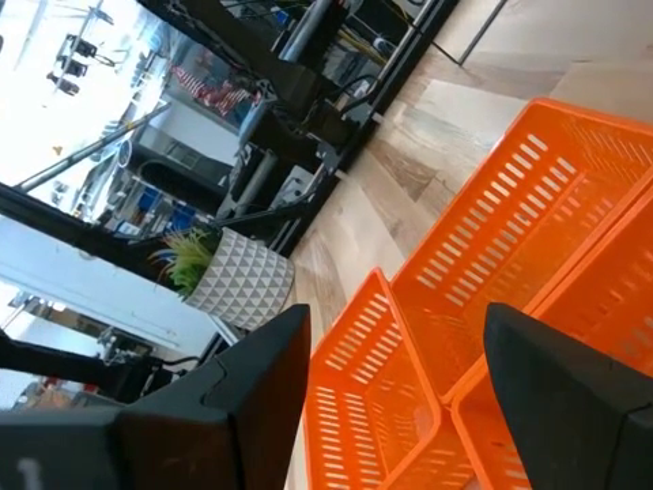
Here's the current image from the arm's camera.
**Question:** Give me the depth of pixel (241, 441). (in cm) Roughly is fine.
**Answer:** 6

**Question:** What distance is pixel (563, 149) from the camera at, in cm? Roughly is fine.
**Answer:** 27

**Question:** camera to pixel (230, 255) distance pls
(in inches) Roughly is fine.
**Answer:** 27

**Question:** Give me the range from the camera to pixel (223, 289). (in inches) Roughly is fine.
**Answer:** 27

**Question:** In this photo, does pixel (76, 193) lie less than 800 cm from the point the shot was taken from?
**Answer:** yep

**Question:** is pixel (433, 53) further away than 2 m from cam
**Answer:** nope

